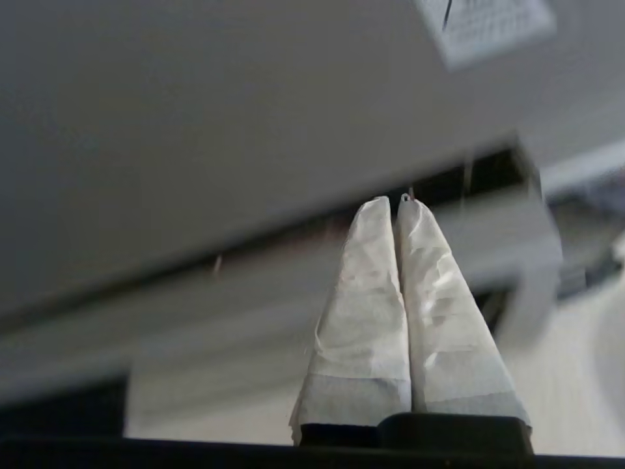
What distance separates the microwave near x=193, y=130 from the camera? about 0.249 meters
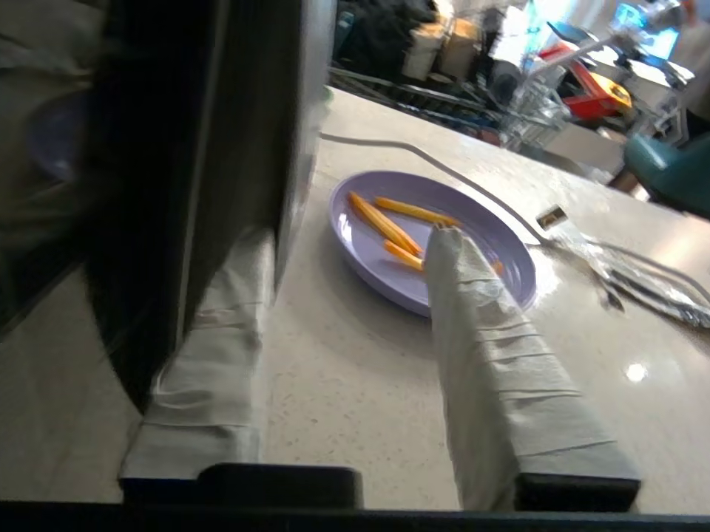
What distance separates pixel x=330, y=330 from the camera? about 0.350 meters
